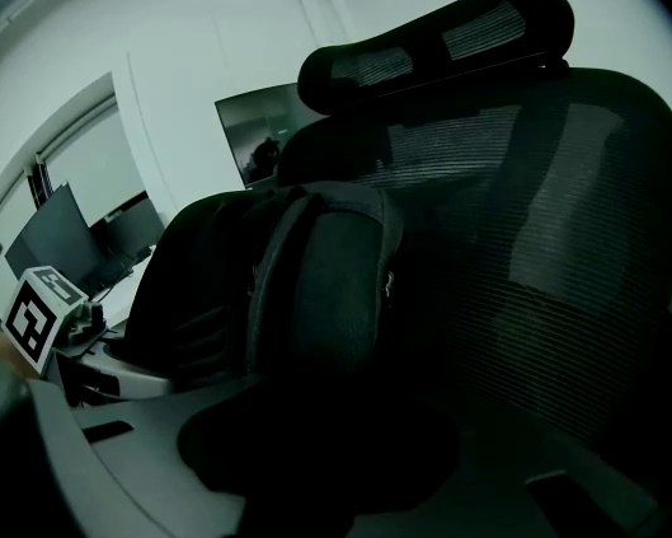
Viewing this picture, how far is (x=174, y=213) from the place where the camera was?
2.517 ft

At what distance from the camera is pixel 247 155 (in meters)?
0.686

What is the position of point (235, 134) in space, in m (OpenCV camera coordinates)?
(-0.392, -0.552, 0.623)

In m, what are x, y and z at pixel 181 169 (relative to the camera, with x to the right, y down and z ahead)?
(-0.759, -0.508, 0.721)

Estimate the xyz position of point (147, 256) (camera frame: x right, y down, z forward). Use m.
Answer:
(-0.770, -0.060, 0.578)

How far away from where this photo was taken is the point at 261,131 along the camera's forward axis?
0.665 m

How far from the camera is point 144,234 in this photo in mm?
649

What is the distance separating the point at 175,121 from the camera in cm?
62.7

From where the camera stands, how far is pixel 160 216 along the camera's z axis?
0.734 metres

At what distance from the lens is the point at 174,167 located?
0.701 m

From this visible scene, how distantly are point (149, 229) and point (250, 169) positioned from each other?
572mm

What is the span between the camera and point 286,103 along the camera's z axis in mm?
650

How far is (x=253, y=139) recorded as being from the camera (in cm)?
66.6
